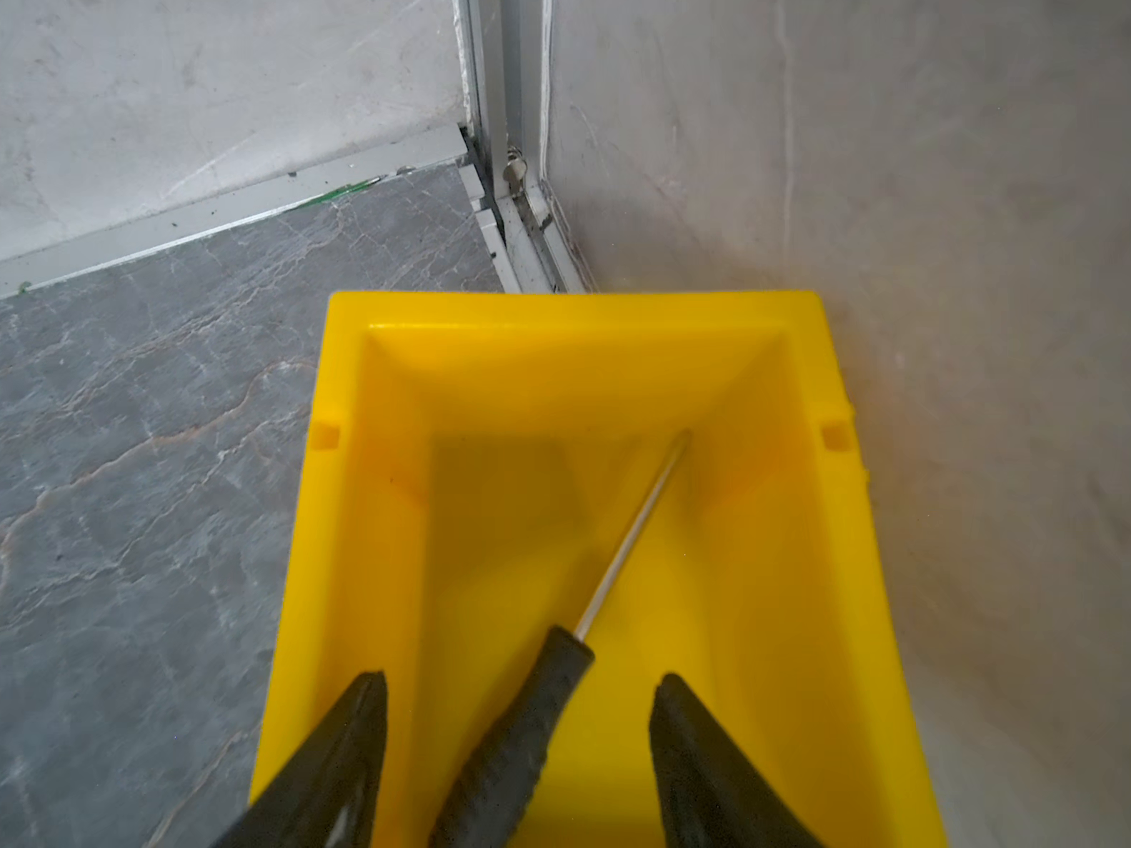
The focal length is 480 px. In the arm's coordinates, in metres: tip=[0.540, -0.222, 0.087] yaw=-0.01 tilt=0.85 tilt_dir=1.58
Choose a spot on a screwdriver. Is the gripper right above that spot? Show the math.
Screwdriver: at (500, 774)
Spot straight below the gripper: (521, 666)
Gap right in the picture: about -0.006 m
Gap up in the picture: about -0.025 m
Picture right, in the arm's axes = (cos(yaw), sin(yaw)) = (cos(-0.01), sin(-0.01)) = (1.000, -0.010)
Picture up, in the arm's axes = (-sin(yaw), cos(yaw)) = (0.010, 1.000)
Move = gap right * picture right + gap up * picture up = -0.006 * (1.000, -0.010) + (-0.025) * (0.010, 1.000) = (-0.006, -0.025) m
New position = tip + move = (0.540, -0.222) + (-0.006, -0.025) = (0.534, -0.247) m
Distance to move = sqrt((-0.006)^2 + (-0.025)^2) = 0.026 m
Lined up (within 0.02 m)? 0.026 >= 0.02, so no
